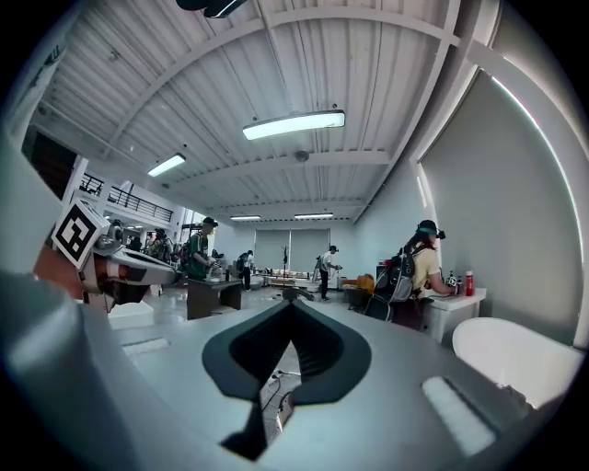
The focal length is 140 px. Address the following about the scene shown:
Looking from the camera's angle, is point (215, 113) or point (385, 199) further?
point (385, 199)

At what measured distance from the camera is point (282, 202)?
4.236 meters

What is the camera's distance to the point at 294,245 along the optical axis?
4.909 meters

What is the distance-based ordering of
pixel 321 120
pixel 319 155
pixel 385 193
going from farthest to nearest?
pixel 385 193
pixel 319 155
pixel 321 120

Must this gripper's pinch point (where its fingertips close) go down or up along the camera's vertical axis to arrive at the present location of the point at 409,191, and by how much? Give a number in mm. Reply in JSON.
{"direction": "up", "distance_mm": 713}

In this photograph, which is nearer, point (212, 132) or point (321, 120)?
point (321, 120)

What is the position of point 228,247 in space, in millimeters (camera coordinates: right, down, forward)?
(-2470, 542, 5099)

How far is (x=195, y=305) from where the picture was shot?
160.8 cm

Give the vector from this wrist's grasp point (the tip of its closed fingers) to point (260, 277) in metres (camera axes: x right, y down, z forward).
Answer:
(-1.215, 1.618, 5.052)

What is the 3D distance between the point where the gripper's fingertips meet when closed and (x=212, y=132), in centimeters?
255.2

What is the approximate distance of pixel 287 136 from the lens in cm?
184.7

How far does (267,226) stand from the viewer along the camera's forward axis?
4960 millimetres

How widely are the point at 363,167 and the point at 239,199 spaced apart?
3.429 m

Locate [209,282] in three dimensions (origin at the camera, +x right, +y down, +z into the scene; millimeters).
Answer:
(-1159, 683, 1719)

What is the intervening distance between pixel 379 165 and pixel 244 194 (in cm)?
338.3

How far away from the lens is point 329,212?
14.228 feet

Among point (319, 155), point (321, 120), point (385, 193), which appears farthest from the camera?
point (385, 193)

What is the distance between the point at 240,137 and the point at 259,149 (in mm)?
380

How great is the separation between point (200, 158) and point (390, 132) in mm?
3280

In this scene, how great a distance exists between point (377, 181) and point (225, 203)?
14.364 ft

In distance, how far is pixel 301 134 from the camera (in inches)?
70.82

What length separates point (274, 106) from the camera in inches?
53.14

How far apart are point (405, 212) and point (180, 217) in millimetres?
6431

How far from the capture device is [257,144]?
200.7cm

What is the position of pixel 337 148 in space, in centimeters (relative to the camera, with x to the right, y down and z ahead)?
(72.6, -139.4, 201.6)

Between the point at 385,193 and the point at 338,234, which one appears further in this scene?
the point at 338,234

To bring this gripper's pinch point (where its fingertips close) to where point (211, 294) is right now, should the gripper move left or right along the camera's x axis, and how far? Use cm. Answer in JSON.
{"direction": "left", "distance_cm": 108.2}
